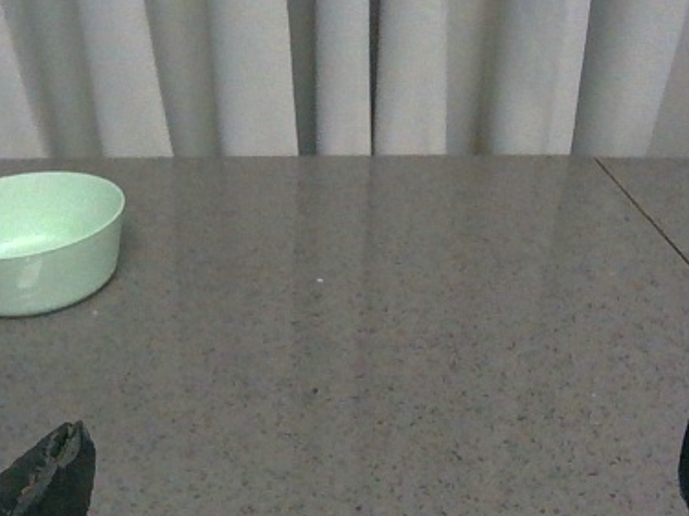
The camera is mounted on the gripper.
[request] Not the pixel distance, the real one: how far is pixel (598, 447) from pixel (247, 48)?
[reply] 41.4 centimeters
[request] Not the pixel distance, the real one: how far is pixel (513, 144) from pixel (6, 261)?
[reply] 43.9 centimeters
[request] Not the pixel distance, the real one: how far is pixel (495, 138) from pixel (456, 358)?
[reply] 32.5 centimeters
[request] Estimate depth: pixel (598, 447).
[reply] 32.4 centimeters
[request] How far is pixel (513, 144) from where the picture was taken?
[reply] 64.9 centimeters
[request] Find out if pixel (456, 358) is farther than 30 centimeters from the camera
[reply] Yep
